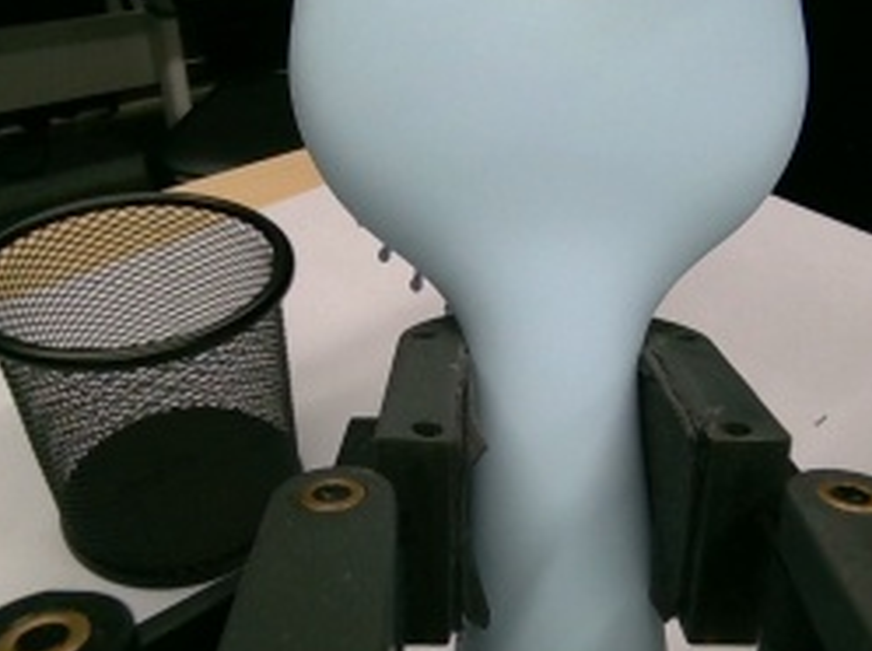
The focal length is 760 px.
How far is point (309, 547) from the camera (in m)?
0.066
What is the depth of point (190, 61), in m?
2.010
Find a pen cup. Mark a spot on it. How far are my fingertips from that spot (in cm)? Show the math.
Where the fingertips would meet: pixel (564, 395), depth ~ 11.2 cm
Pen cup: pixel (117, 295), depth ~ 25.3 cm
Ahead = object depth - fingertip depth = 25.3 - 11.2 = 14.1 cm
Right of the fingertips ~ -13.6 cm
Down from the fingertips ~ -3.1 cm
Total distance = sqrt(ahead**2 + right**2 + down**2) = sqrt(14.1**2 + (-13.6)**2 + (-3.1)**2) = 19.8 cm
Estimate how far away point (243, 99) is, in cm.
112.9
